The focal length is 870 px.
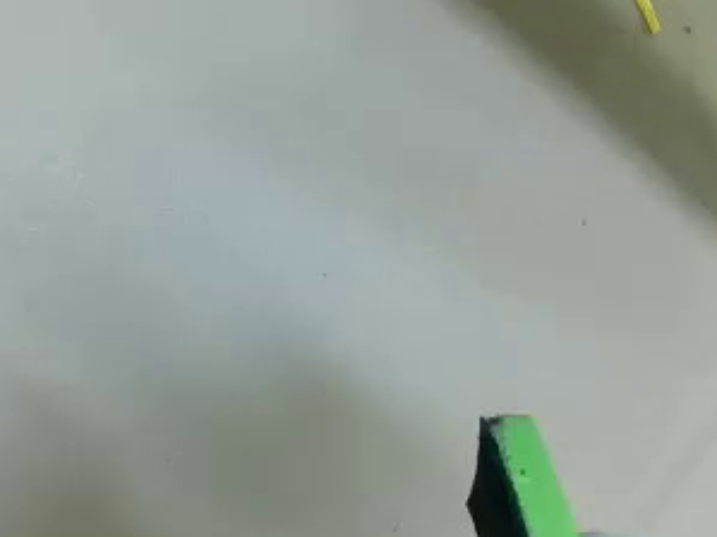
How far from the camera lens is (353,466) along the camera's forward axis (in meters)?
0.258

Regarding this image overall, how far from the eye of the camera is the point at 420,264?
26.4 centimetres

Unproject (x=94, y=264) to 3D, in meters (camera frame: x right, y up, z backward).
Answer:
(-0.074, 0.001, -0.237)

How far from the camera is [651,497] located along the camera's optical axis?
288mm

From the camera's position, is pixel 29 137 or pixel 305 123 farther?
pixel 305 123

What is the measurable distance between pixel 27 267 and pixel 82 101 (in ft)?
0.165

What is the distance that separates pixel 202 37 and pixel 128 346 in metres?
0.093

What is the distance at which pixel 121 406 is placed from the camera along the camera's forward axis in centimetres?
23.9

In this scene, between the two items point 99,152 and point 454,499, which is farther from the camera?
point 454,499

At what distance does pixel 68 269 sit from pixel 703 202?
0.709 ft

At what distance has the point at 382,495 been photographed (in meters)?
0.260

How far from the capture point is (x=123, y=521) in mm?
238

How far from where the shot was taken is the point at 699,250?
0.967 feet

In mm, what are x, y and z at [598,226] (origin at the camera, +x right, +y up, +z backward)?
(80, 13, -283)

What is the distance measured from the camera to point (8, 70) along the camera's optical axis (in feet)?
0.756

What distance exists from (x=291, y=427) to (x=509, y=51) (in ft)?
0.451

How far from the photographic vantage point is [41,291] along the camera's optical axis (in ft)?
0.764

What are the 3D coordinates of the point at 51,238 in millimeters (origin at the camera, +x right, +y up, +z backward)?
(-86, 8, -234)

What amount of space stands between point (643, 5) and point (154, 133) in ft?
0.581

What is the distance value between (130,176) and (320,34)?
7.2 centimetres
